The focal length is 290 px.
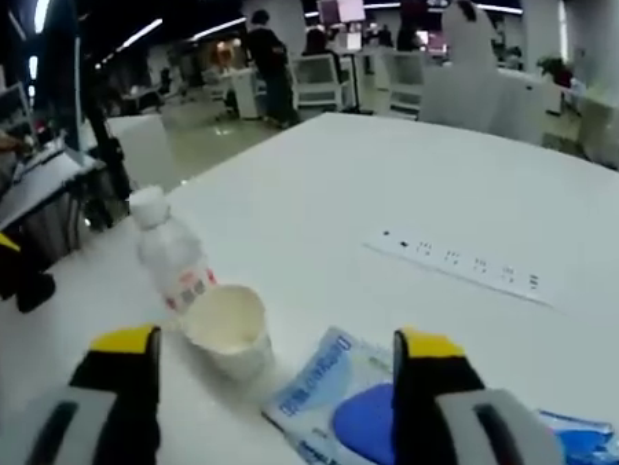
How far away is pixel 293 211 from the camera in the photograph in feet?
1.61

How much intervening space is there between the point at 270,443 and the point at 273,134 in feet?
11.19

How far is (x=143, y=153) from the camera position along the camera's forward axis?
1.66 metres

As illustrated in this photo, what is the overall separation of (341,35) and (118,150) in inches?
129.87

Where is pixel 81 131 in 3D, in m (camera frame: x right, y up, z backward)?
(-0.402, 0.174, -0.372)

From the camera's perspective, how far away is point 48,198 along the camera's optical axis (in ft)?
1.17

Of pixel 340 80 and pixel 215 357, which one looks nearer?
pixel 215 357

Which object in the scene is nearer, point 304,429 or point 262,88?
point 304,429

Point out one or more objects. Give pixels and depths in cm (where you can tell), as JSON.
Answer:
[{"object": "table", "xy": [535, 201]}, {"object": "white power strip", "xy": [461, 267], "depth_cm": 34.0}, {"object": "small blue packet", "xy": [585, 449]}, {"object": "bottle", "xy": [174, 267], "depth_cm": 21.7}]

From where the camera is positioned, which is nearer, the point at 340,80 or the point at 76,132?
the point at 76,132

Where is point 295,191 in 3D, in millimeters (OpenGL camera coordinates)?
(-27, 77, -542)

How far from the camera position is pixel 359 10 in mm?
2521

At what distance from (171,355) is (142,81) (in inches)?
234.43

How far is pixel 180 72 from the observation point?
4.66 meters

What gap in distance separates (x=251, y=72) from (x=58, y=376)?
4165mm

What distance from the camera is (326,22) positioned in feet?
9.10

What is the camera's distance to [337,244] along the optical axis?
40.8 cm

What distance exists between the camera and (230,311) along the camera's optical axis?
0.26 m
